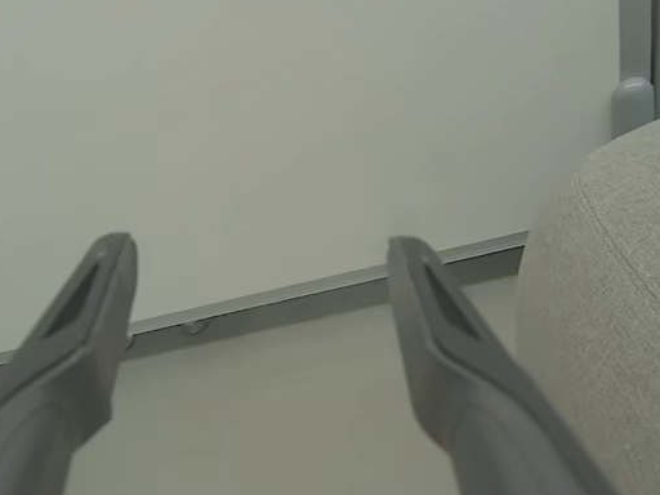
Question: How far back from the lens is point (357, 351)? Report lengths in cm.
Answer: approximately 79 cm

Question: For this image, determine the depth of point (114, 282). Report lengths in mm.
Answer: approximately 93 mm

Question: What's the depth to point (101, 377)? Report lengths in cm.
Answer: approximately 8 cm

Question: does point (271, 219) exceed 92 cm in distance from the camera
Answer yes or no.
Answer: no

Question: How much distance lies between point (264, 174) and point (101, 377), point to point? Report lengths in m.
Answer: approximately 0.62 m

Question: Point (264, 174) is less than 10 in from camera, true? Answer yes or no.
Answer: no

